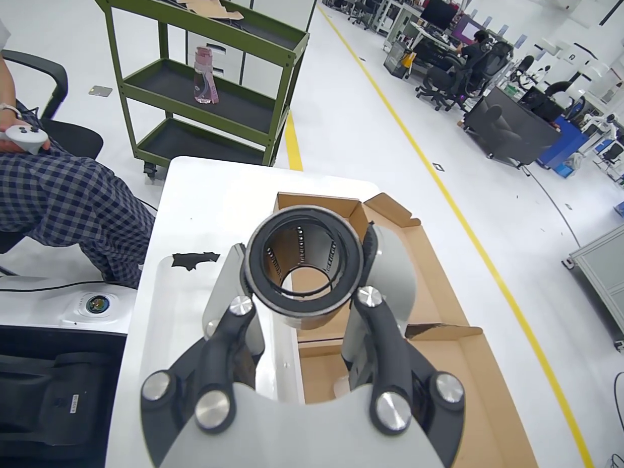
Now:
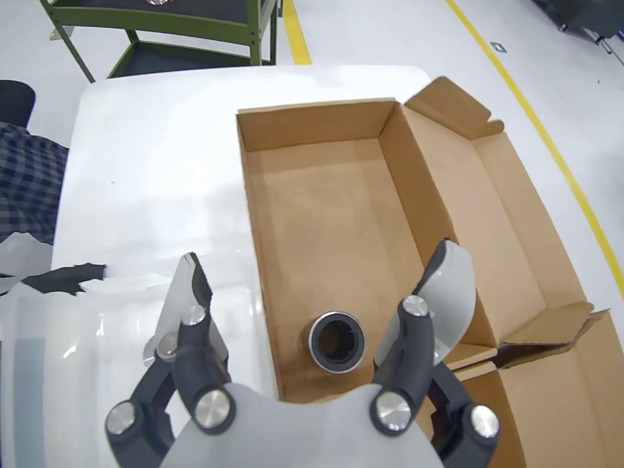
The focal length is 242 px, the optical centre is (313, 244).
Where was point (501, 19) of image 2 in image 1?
[441, 147]
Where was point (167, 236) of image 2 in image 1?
[222, 254]
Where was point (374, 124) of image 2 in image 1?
[346, 210]
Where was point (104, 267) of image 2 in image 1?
[218, 256]
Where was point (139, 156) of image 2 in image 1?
[208, 207]
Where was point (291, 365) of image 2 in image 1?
hidden
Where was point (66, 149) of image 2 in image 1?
[129, 190]
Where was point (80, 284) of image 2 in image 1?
[196, 264]
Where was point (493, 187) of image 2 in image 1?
[414, 254]
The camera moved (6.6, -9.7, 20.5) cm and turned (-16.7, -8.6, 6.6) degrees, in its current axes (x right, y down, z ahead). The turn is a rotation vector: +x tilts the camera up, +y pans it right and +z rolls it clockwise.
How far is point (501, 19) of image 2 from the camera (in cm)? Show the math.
In image 1: (441, 147)
Lens distortion: too large to triangulate
Estimated depth ≈ 171.4 cm
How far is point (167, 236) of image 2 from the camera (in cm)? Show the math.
In image 1: (222, 254)
Lens distortion: small
Without the rotation = (222, 254) rotated by (16.7, 8.6, -6.6) degrees = (258, 192)
Disparity in x = 258 − 167 = 91 px
Pixels from centre = 258 − 313 = -55 px
Depth = (focal length × move right − pixels from centre × move ahead) / disparity = (242 × 6.6 − (-55) × 20.5) / 91 = (1597.2 − (-1127.5)) / 91 = 2724.7 / 91 = 29.9 cm
